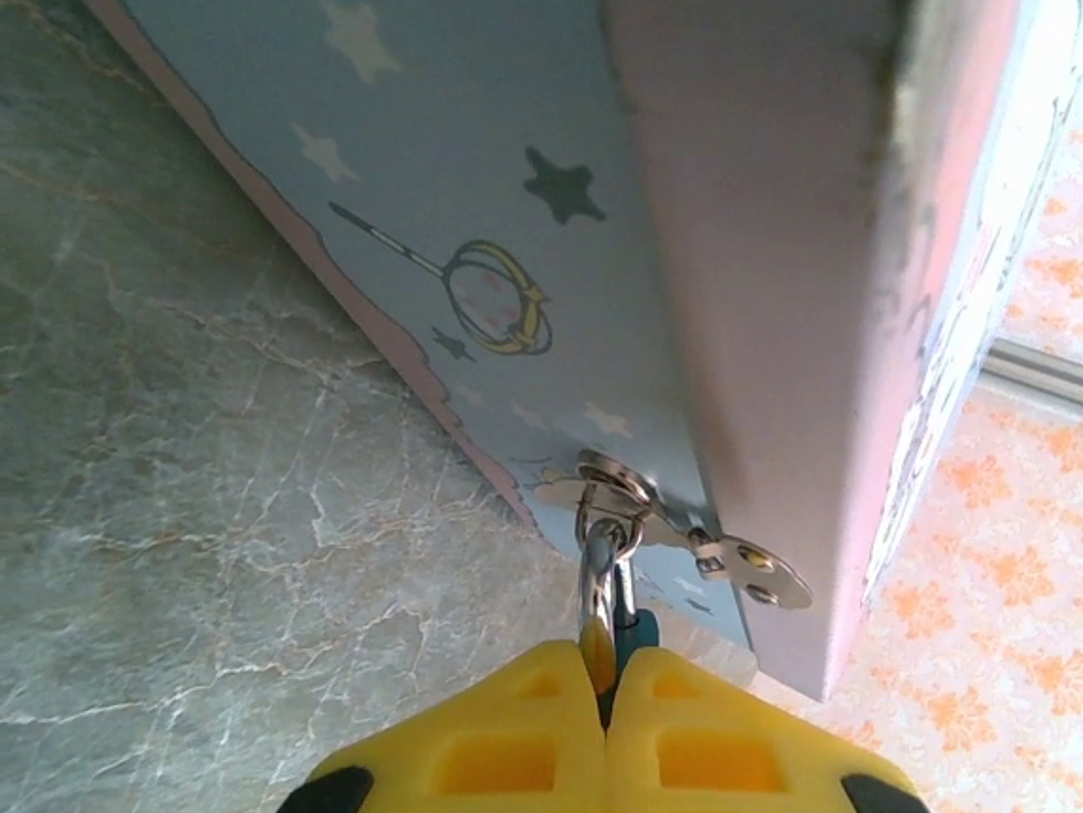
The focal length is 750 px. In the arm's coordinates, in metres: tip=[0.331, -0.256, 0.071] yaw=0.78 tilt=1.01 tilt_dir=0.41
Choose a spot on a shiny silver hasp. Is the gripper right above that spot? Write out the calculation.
Shiny silver hasp: at (747, 566)
Spot straight below the gripper: (296, 494)
Gap right in the image ≈ 0.023 m
Gap up in the image ≈ 0.007 m, ignoring height (the point only appears below the landing spot because of the viewpoint)
Image right, in the arm's axes = (cos(yaw), sin(yaw)) = (cos(0.78), sin(0.78)) = (0.711, 0.703)
Image up, in the arm's axes = (-sin(yaw), cos(yaw)) = (-0.703, 0.711)
Move = gap right × image right + gap up × image up = 0.023 × (0.711, 0.703) + 0.007 × (-0.703, 0.711) = (0.011, 0.021) m
Goal = tip + move = (0.331, -0.256) + (0.011, 0.021) = (0.342, -0.235) m
Distance to move = √(0.011² + 0.021²) = 0.024 m
Lined up (within 0.02 m)? 0.024 ≥ 0.02, so no
